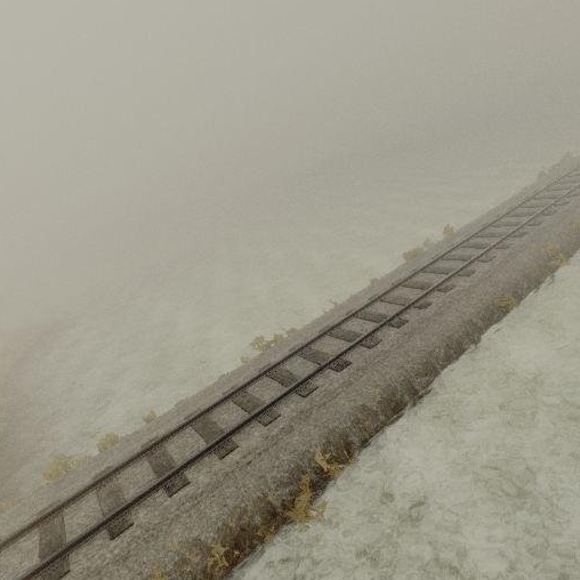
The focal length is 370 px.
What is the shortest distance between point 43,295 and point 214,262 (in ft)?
87.0

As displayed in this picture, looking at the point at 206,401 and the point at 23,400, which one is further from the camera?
the point at 23,400

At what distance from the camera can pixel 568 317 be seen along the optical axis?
1258cm

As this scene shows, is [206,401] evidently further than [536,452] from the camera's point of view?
Yes

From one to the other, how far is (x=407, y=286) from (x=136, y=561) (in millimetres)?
12603

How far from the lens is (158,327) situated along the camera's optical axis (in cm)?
2196

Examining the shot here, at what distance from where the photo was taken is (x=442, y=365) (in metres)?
10.9

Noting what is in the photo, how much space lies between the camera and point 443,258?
54.6 ft

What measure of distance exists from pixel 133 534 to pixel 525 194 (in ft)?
82.9

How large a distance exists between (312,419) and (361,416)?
127 cm

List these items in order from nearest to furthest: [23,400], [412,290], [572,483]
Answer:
[572,483] < [412,290] < [23,400]

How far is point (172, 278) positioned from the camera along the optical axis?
32386 mm

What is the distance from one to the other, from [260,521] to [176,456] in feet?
10.0

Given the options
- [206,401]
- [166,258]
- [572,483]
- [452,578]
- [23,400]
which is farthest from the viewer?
[166,258]

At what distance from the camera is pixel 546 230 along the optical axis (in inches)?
662

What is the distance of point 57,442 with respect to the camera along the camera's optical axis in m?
12.8

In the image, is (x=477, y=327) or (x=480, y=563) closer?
(x=480, y=563)

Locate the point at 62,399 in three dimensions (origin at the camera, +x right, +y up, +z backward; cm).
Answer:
(-1058, -508, -1603)
